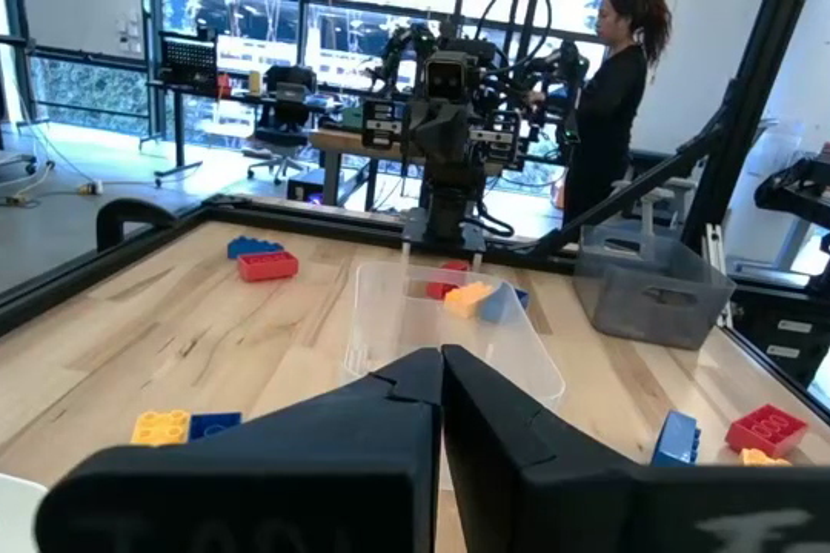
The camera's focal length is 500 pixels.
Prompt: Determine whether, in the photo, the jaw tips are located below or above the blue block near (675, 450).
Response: In the photo, the jaw tips are above the blue block near (675, 450).

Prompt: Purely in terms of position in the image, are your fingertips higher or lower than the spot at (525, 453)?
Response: In the image, the fingertips appear higher than the spot at (525, 453).

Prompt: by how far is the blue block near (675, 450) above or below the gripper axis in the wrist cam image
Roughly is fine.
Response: In the gripper frame, the vertical correction needed to align with the blue block near (675, 450) is 182 millimeters down.

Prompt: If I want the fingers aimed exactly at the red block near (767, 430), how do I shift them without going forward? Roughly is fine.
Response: To line the gripper up with the red block near (767, 430), it should move 291 millimeters right and 193 millimeters down.

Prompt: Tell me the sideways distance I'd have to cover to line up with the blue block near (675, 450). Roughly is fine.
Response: The sideways correction needed to align the end effector with the blue block near (675, 450) is 194 millimeters right.

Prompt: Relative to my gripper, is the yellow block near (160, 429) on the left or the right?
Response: Horizontally, the yellow block near (160, 429) is offset from the gripper to the left.

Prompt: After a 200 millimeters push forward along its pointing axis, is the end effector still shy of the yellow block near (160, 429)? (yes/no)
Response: No

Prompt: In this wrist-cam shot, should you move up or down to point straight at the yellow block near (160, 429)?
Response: In the wrist camera image, pointing straight at the yellow block near (160, 429) requires the gripper to move down.

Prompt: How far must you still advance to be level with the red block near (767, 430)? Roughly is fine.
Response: Measured along the approach axis, the fingertips are short of the red block near (767, 430) by 237 millimeters.

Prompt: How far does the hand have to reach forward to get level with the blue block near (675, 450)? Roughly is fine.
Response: The fingertips would draw even with the blue block near (675, 450) after a forward move of 198 millimeters.

